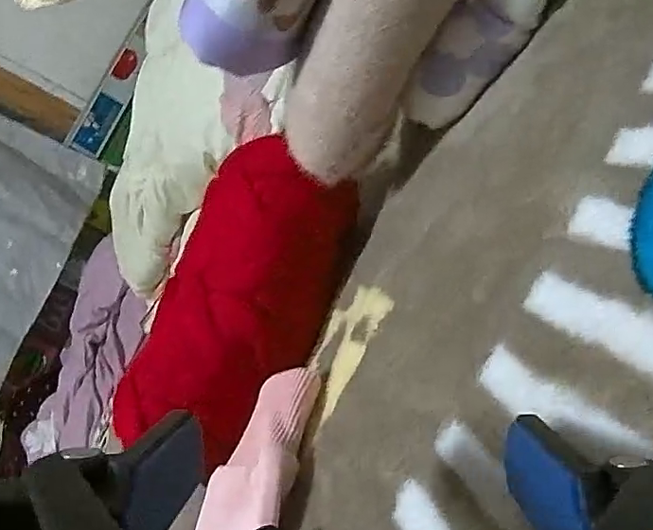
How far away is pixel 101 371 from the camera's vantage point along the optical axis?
1.41 m

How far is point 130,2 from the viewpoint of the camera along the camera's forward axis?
5.924 feet

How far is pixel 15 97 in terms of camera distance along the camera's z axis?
5.753 ft

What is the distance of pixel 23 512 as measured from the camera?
8.2 cm

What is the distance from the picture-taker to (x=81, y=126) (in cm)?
178.1

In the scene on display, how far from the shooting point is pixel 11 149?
1.70 m

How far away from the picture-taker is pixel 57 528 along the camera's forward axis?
0.07m

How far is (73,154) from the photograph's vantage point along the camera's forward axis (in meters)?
1.75

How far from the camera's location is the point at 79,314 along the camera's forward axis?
1606 mm
